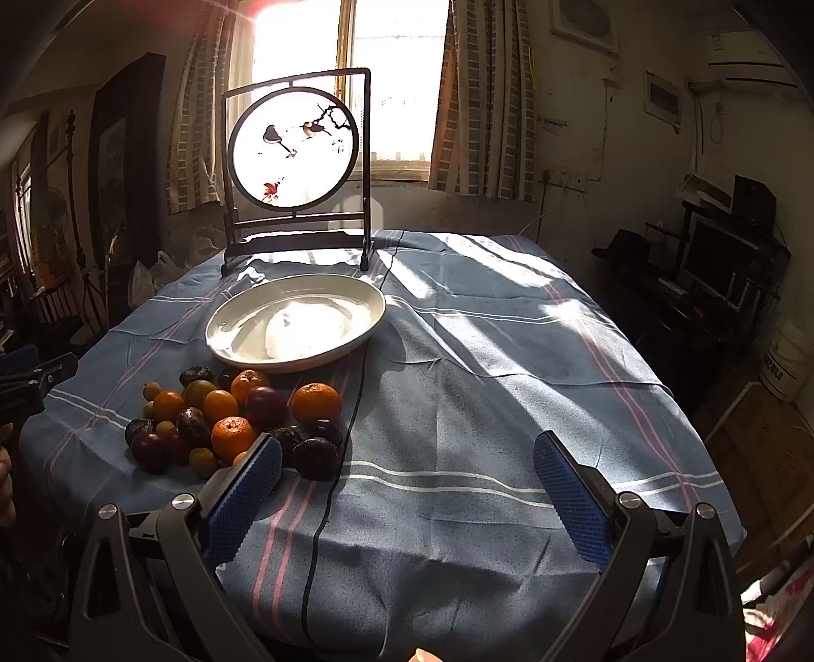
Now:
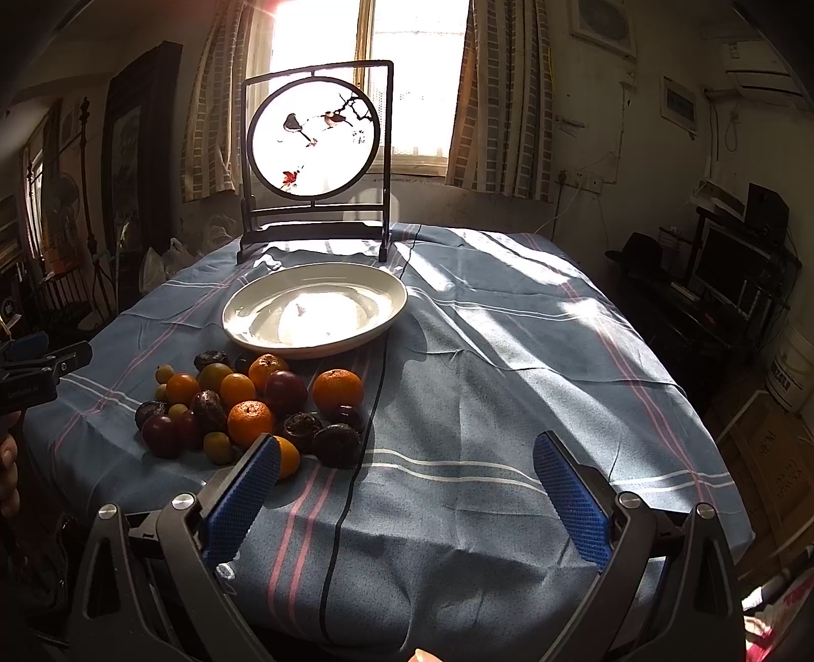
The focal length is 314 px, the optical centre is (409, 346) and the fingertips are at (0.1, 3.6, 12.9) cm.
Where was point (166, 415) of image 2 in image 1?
[154, 432]
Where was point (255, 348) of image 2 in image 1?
[237, 364]
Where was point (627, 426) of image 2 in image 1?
[608, 430]
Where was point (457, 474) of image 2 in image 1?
[432, 484]
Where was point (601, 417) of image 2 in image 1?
[582, 421]
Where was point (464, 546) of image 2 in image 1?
[438, 555]
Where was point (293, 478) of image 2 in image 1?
[275, 490]
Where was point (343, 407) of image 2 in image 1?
[320, 421]
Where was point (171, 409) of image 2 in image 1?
[158, 426]
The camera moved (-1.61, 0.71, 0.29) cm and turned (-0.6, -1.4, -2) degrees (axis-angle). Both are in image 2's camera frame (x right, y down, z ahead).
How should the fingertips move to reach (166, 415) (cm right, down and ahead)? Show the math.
In image 1: (154, 432)
Lens distortion: too large to triangulate
Estimated depth ≈ 22.2 cm
Right of the camera ≈ -22.6 cm
Down from the camera ≈ 6.4 cm
Offset = (right, down, depth) − fingertips = (-22.6, 6.4, 22.2) − (0.1, 3.6, 12.9) = (-22.7, 2.8, 9.3) cm
Is that point where the fingertips would close? no
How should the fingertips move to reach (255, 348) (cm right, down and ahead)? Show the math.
In image 1: (237, 364)
Lens distortion: too large to triangulate
Estimated depth ≈ 30.8 cm
Right of the camera ≈ -16.5 cm
Down from the camera ≈ 0.2 cm
Offset = (right, down, depth) − fingertips = (-16.5, 0.2, 30.8) − (0.1, 3.6, 12.9) = (-16.6, -3.4, 17.9) cm
Is that point where the fingertips would close? no
